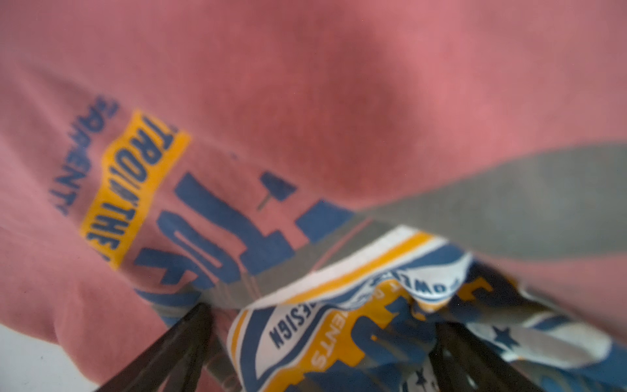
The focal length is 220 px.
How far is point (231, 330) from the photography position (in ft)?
0.289

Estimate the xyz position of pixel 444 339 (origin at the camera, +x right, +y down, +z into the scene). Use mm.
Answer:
(45, 47, 75)

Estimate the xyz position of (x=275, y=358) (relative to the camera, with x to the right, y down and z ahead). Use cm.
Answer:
(-1.6, 6.2, 8.7)

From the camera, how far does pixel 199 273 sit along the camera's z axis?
0.276 ft

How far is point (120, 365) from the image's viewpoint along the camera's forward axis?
0.112 metres

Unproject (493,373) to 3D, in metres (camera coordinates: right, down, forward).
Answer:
(0.046, 0.043, 0.056)

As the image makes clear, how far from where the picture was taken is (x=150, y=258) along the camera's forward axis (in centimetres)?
8.2

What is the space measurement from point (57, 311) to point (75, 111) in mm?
114

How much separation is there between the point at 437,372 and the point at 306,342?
0.050 meters

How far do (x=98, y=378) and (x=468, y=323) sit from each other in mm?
177

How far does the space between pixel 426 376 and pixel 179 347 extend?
3.70 inches

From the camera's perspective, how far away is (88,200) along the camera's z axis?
7.1 centimetres

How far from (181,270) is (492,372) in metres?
0.103

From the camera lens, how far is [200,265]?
0.266ft

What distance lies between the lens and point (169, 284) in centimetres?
8.6

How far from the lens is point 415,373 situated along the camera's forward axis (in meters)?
0.086

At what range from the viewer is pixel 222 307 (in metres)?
0.087
